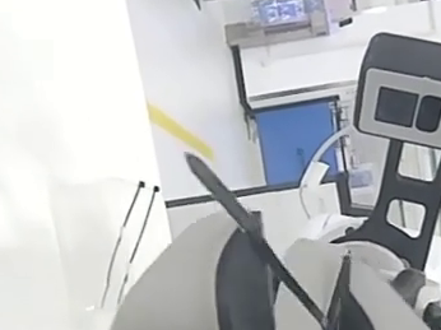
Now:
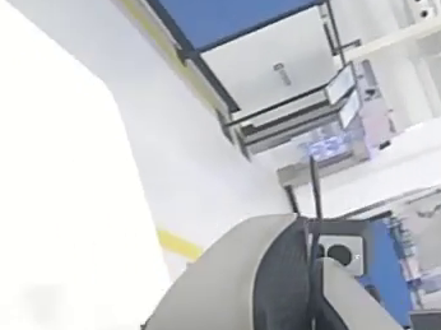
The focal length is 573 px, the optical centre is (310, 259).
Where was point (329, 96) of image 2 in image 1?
out of view
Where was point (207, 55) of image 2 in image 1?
out of view
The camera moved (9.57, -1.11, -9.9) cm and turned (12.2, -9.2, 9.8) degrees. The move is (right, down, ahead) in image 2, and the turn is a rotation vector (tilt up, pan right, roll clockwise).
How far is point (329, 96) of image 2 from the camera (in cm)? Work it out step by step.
Match in image 1: out of view, so can't triangulate
Depth by eye ≈ 386.7 cm
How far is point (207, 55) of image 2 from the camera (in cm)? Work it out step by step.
Match in image 1: out of view, so can't triangulate
Depth by eye ≈ 339.0 cm
